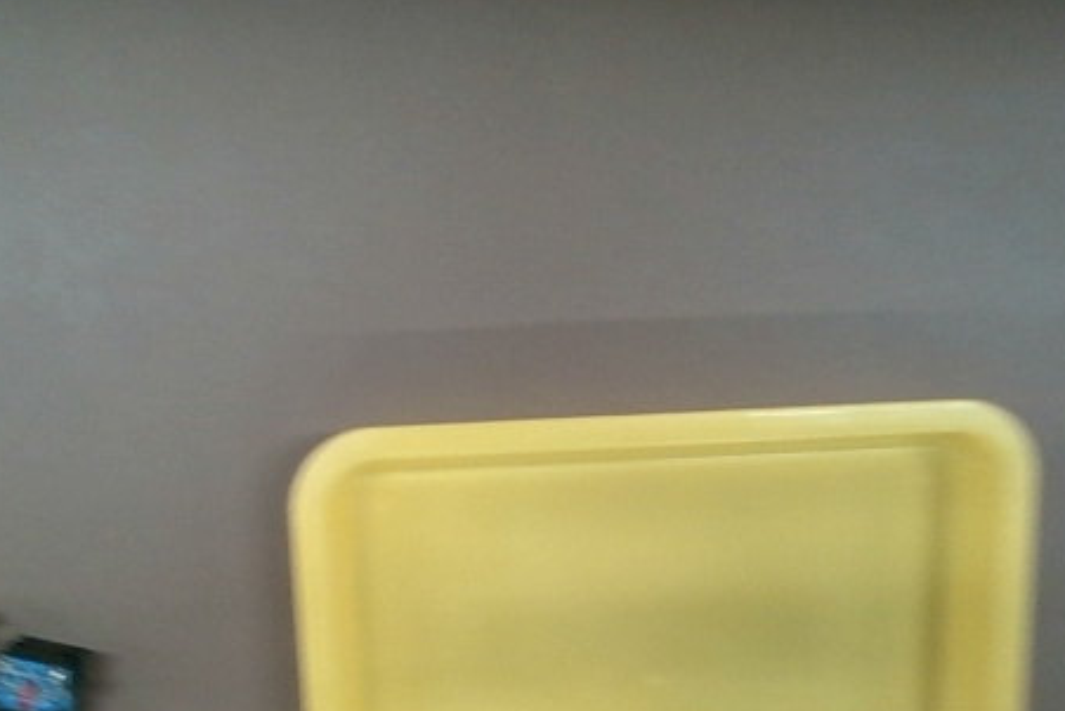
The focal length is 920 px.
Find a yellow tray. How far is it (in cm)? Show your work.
Pixel: (761, 608)
Opposite edges: (304, 708), (1025, 665)
Apparent size = √((1025 − 304)² + (708 − 665)²) = 722 px
Physical size ≈ 33.9 cm
Depth = focal length × physical size / apparent size = 920 × 33.9 / 722 = 43.2 cm
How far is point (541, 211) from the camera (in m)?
0.41
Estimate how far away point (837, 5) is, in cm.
40.6
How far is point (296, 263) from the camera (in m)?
0.41
